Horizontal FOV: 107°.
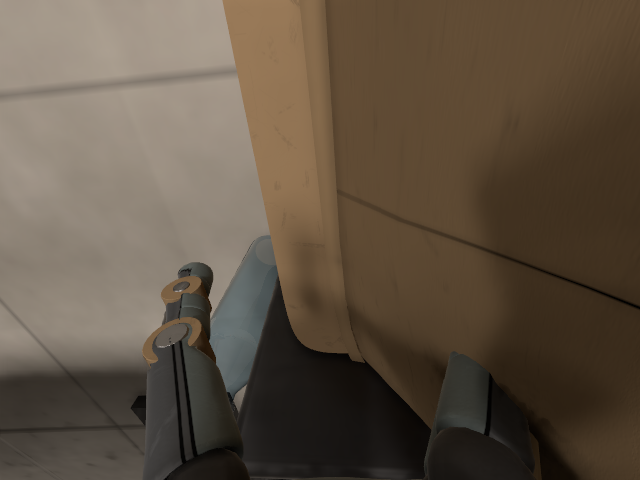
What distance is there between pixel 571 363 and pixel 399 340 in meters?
0.069

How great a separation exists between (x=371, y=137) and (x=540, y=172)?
44 millimetres

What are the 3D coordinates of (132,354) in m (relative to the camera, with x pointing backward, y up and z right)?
(-0.535, -0.257, -0.421)

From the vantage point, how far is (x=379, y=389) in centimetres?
14.9

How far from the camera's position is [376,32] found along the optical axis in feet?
0.169

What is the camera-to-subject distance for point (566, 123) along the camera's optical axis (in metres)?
0.022

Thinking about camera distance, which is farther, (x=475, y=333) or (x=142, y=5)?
(x=142, y=5)

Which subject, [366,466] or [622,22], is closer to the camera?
[622,22]

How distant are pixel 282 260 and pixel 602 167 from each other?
0.117 m

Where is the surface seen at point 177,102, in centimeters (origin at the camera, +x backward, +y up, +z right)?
(-30.3, 17.5, -18.1)

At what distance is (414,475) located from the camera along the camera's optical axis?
116mm

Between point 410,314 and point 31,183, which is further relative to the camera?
point 31,183

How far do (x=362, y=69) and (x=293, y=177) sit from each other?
0.176 feet

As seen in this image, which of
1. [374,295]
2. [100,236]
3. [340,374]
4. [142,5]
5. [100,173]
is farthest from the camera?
[100,236]

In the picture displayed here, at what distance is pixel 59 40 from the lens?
10.81 inches

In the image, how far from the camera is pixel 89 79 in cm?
29.2

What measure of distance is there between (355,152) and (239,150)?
0.972 ft

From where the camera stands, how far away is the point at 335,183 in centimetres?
10.6

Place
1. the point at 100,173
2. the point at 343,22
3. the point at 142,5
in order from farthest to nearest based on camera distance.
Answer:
the point at 100,173 > the point at 142,5 > the point at 343,22

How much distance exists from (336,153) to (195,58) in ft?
0.981

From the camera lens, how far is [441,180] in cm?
4.0

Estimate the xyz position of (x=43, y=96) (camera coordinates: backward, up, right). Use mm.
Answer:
(-301, 181, -349)

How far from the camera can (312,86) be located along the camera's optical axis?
90 mm
